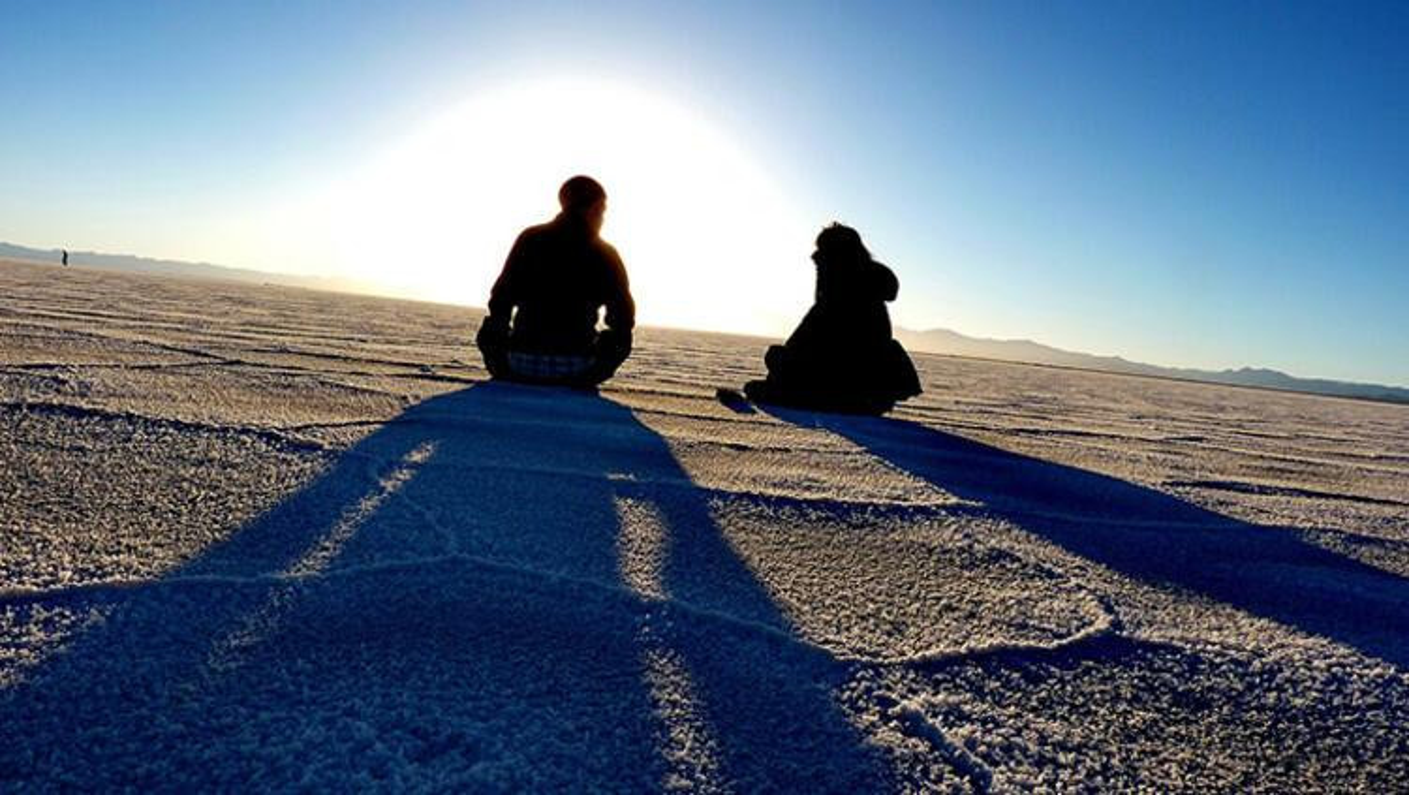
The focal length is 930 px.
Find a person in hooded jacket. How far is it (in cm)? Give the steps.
Location: (842, 339)
Endpoints: (825, 410), (859, 235)
Span in pixels = sqrt((859 - 825)^2 + (410 - 235)^2) = 178 px
Real span: about 78.0 cm
Depth = focal length * real span / span in pixels = 930 * 78.0 / 178 = 407.5 cm
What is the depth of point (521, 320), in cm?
381.7
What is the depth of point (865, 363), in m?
4.01
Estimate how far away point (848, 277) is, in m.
4.06
